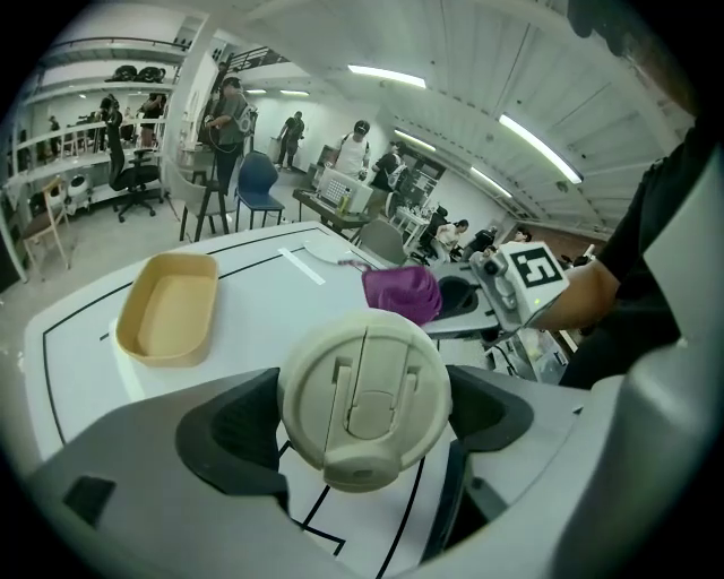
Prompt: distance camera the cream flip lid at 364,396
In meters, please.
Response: About 0.083 metres.

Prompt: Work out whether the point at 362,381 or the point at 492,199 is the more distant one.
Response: The point at 492,199.

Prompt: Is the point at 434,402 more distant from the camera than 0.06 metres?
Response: Yes.

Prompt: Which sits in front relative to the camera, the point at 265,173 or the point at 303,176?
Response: The point at 265,173.

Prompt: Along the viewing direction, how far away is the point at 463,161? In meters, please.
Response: About 3.954 metres.

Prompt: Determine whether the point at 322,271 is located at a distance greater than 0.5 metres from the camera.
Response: No.

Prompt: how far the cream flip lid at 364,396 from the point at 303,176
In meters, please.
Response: About 5.597 metres.

